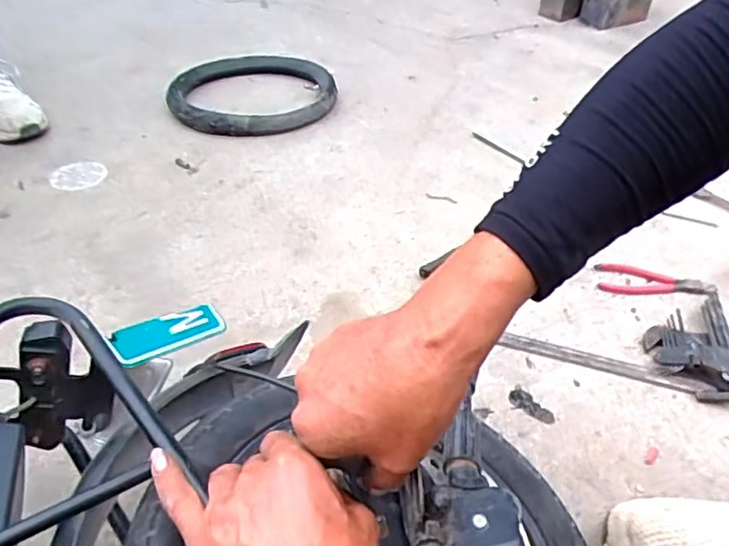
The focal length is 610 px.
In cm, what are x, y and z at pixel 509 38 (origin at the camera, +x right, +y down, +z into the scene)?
(37.5, -60.9, 157.1)

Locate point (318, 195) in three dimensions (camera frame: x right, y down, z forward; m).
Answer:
(-0.072, -0.120, 0.941)

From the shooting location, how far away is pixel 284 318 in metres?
0.735

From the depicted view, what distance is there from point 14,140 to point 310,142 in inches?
18.46

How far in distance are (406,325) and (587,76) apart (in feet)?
4.341

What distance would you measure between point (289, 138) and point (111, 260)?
1.318 feet

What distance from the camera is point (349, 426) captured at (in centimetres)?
30.7

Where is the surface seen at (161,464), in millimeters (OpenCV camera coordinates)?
(-116, 110, 347)

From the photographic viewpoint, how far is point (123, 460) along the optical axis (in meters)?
0.410

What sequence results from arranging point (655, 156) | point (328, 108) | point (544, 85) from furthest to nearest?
point (544, 85) > point (328, 108) > point (655, 156)

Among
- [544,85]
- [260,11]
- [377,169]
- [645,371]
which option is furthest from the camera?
[260,11]

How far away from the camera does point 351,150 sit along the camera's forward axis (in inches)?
41.23

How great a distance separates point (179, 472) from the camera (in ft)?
1.133

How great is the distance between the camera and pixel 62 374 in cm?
42.9

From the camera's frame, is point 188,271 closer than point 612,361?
No

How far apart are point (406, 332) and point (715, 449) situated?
0.491 meters

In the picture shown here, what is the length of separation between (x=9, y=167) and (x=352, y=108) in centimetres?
58.6

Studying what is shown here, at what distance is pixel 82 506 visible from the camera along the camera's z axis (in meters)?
0.328

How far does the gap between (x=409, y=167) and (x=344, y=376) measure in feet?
2.464

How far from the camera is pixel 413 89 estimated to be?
1.275 meters

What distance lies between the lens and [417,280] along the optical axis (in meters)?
0.803

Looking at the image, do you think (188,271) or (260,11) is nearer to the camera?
(188,271)
